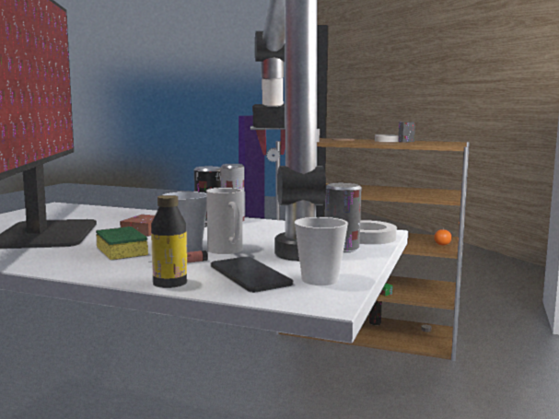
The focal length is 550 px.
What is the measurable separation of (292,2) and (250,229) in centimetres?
48.9

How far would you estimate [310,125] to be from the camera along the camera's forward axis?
0.939 metres

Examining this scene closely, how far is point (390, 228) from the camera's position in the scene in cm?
110.0

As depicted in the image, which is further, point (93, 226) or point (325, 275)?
point (93, 226)

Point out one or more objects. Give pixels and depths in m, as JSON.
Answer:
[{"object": "phone", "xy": [251, 274], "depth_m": 0.848}, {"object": "cup", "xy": [320, 249], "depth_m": 0.806}, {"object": "mug", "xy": [225, 220], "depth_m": 0.983}, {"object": "monitor", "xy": [24, 95], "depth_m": 0.981}]

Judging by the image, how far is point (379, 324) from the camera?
8.000 ft

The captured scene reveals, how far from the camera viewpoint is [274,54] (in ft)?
4.116

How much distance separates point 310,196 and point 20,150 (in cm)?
51.3

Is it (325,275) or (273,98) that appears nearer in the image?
(325,275)

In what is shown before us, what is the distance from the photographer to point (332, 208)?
996mm

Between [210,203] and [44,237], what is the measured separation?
35.1 centimetres

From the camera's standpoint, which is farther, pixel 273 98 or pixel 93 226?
pixel 273 98

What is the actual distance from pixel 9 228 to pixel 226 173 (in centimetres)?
46.4

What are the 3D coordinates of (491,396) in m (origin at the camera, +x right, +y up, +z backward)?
(0.724, -0.638, -1.881)

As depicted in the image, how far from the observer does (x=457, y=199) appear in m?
2.086

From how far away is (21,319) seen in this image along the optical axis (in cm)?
253.5

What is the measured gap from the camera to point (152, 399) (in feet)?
6.086

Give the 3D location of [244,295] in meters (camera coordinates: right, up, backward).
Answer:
(-0.050, -0.121, -0.781)
